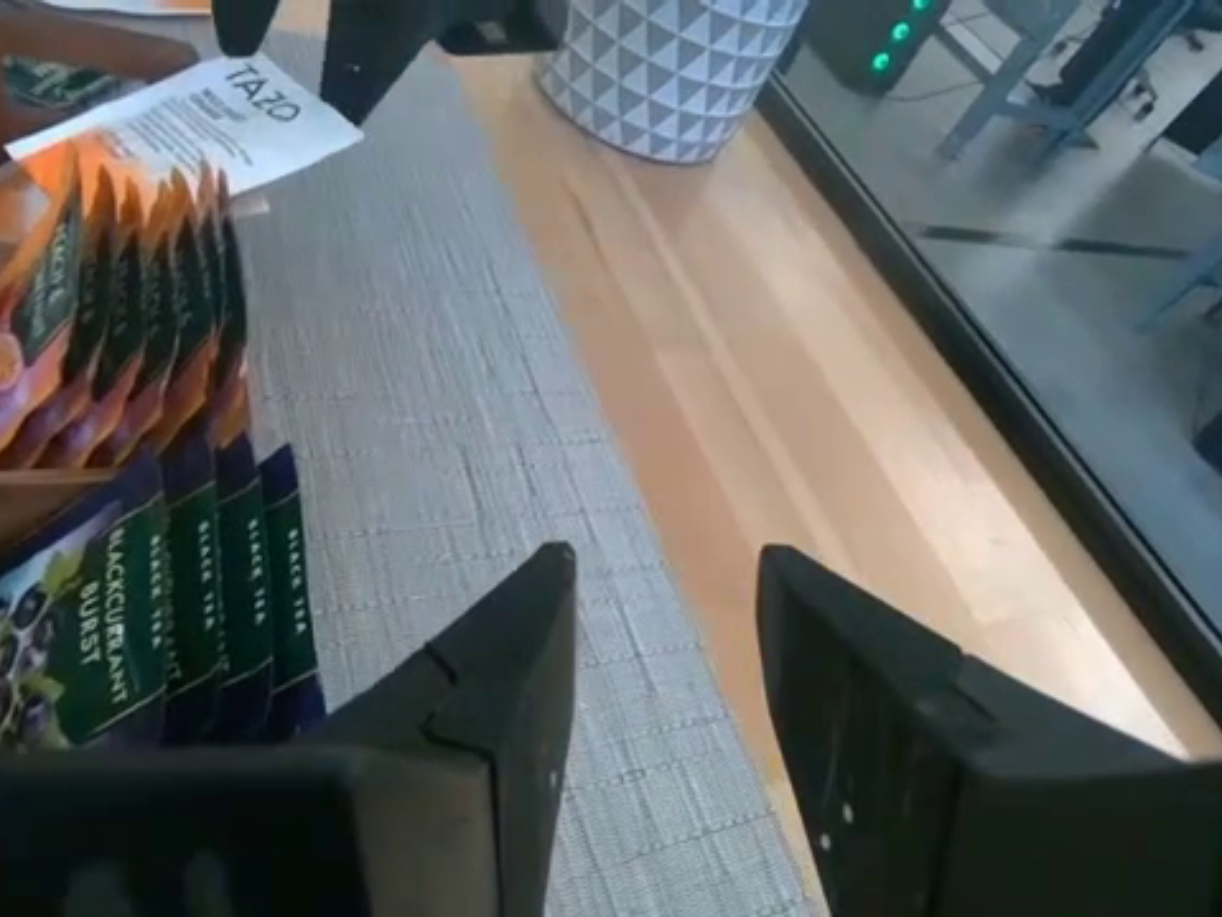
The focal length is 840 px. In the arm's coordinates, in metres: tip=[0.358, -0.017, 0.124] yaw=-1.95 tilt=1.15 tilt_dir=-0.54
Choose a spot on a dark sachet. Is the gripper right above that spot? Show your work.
Dark sachet: at (296, 696)
Spot straight below the gripper: (456, 893)
Offset right in the picture ≈ -0.046 m
Offset up in the picture ≈ 0.013 m
Picture right, in the arm's axes = (cos(yaw), sin(yaw)) = (cos(-1.95), sin(-1.95)) = (-0.370, -0.929)
Picture up, in the arm's axes = (-sin(yaw), cos(yaw)) = (0.929, -0.370)
Move = offset right × picture right + offset up × picture up = -0.046 × (-0.370, -0.929) + 0.013 × (0.929, -0.370) = (0.029, 0.038) m
Goal = tip + move = (0.358, -0.017) + (0.029, 0.038) = (0.387, 0.021) m
Distance to move = √(0.029² + 0.038²) = 0.048 m
Lined up (within 0.02 m)? 0.048 ≥ 0.02, so no
